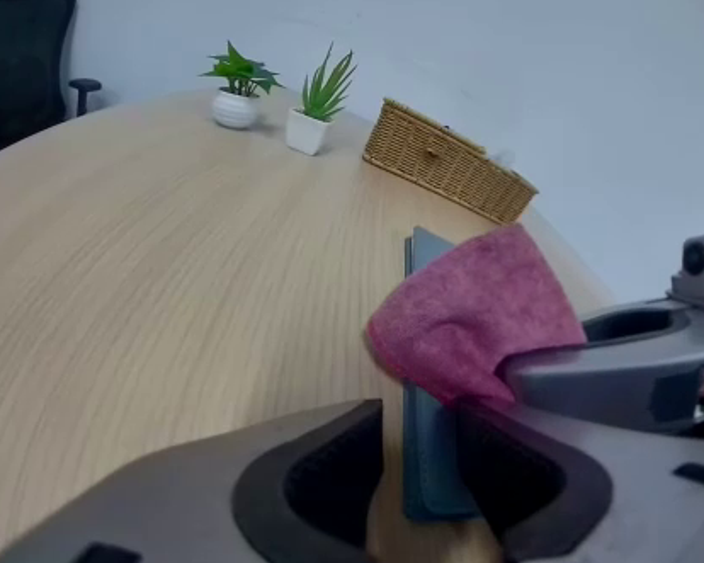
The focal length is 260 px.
what is distance of the spot at pixel (364, 305) to the camera
Measure in inches. Round it. Answer: Around 7 inches.
The spot at pixel (471, 111) and the cloth at (475, 308): which is further from the camera? Answer: The spot at pixel (471, 111) is deeper.
If I'm looking through this camera, how far away is the spot at pixel (279, 325) (inches)? Round it. Answer: It's about 5 inches away.
Which lies at the greater depth: the spot at pixel (391, 284) or the spot at pixel (310, 152)? Answer: The spot at pixel (310, 152) lies farther out.
From where the camera stands, is the spot at pixel (196, 213) or the spot at pixel (221, 96) closer? Answer: The spot at pixel (196, 213) is closer to the camera.
How far is the cloth at (475, 308) to the spot at pixel (279, 325) (inches)? Round it. Answer: The distance is about 4 inches.
